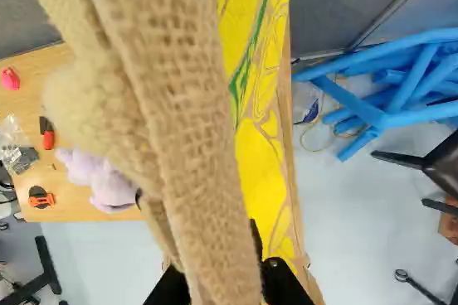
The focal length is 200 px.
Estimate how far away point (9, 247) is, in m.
1.83
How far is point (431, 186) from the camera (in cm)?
117.3
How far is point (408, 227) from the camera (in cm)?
124.5
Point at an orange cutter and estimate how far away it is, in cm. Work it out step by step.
Pixel: (41, 198)
Opposite edges: (40, 209), (43, 187)
Size in pixels = √((43 - 40)² + (209 - 187)²) = 22 px
Real size ≈ 8.6 cm
Distance = focal length × real size / size in pixels = 200 × 8.6 / 22 = 78.2 cm
